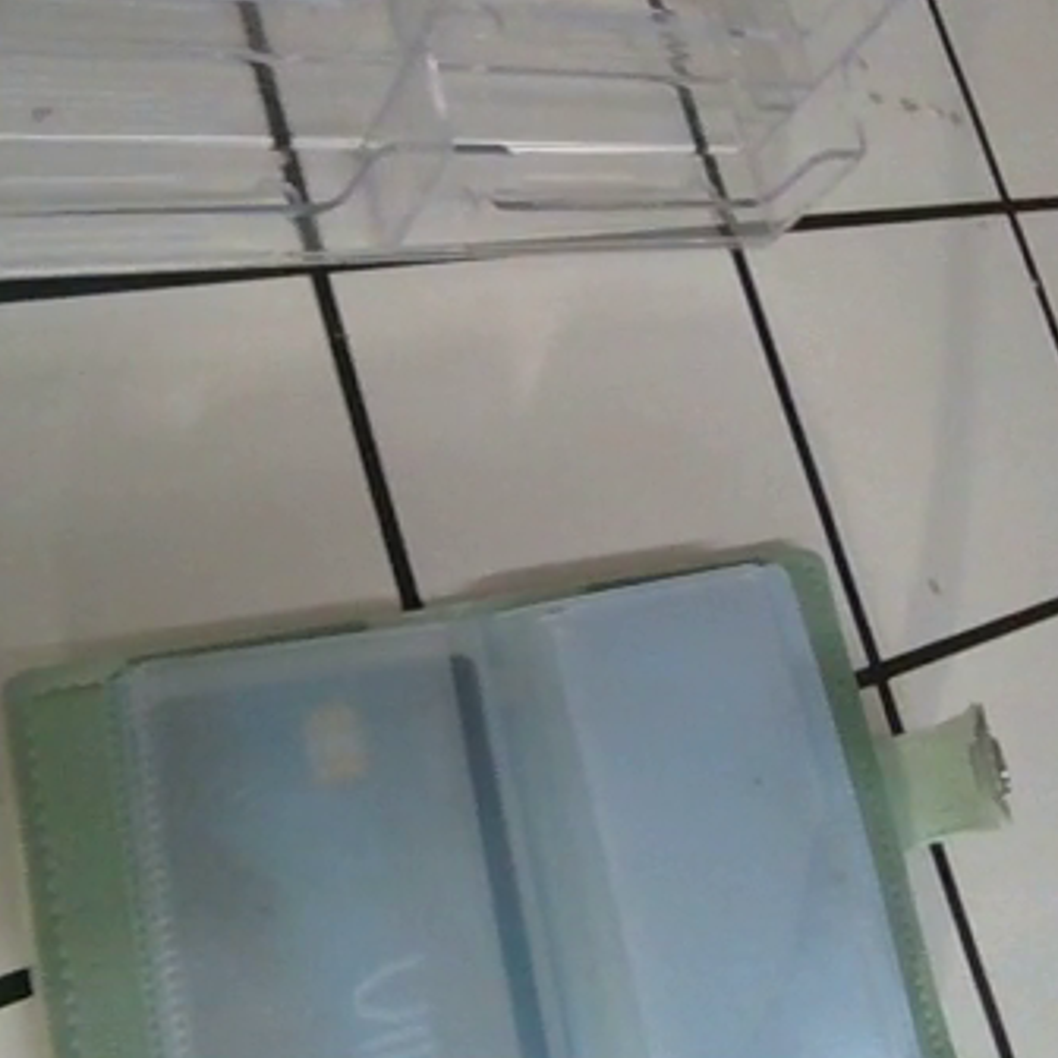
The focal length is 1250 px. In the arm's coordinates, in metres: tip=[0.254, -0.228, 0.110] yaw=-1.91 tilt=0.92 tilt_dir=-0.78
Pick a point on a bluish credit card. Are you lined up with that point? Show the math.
Bluish credit card: pixel (319, 980)
Spot straight below the gripper: (150, 928)
Error right in the picture ≈ 0.025 m
Error up in the picture ≈ -0.007 m
Picture right, in the arm's axes = (cos(yaw), sin(yaw)) = (cos(-1.91), sin(-1.91)) = (-0.333, -0.943)
Picture up, in the arm's axes = (-sin(yaw), cos(yaw)) = (0.943, -0.333)
Move = error right · picture right + error up · picture up = 0.025 · (-0.333, -0.943) + (-0.007) · (0.943, -0.333) = (-0.015, -0.021) m
Target = tip + move = (0.254, -0.228) + (-0.015, -0.021) = (0.239, -0.249) m
Length of the move = √((-0.015)² + (-0.021)²) = 0.026 m
Lined up (within 0.02 m)? 0.026 ≥ 0.02, so no
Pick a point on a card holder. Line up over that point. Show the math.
Card holder: pixel (483, 933)
Spot straight below the gripper: (150, 928)
Error right in the picture ≈ 0.051 m
Error up in the picture ≈ -0.001 m
Picture right, in the arm's axes = (cos(yaw), sin(yaw)) = (cos(-1.91), sin(-1.91)) = (-0.333, -0.943)
Picture up, in the arm's axes = (-sin(yaw), cos(yaw)) = (0.943, -0.333)
Move = error right · picture right + error up · picture up = 0.051 · (-0.333, -0.943) + (-0.001) · (0.943, -0.333) = (-0.018, -0.048) m
Target = tip + move = (0.254, -0.228) + (-0.018, -0.048) = (0.236, -0.276) m
Length of the move = √((-0.018)² + (-0.048)²) = 0.051 m
Lined up already (within 0.02 m)? 0.051 ≥ 0.02, so no
